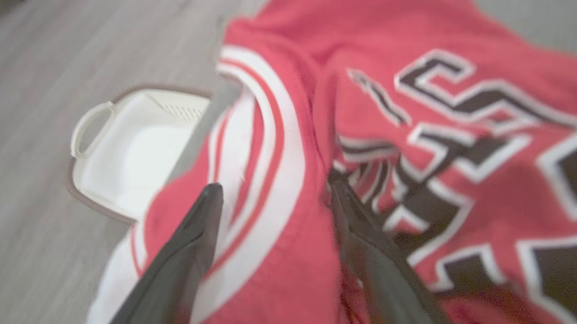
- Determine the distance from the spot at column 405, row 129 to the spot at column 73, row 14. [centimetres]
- roughly 134.0 cm
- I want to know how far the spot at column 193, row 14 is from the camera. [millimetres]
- roughly 853 mm
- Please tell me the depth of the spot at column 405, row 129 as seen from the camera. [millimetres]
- roughly 95 mm
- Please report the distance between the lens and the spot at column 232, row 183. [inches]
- roughly 4.5 in
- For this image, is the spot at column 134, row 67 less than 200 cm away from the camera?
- yes
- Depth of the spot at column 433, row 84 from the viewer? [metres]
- roughly 0.112 m
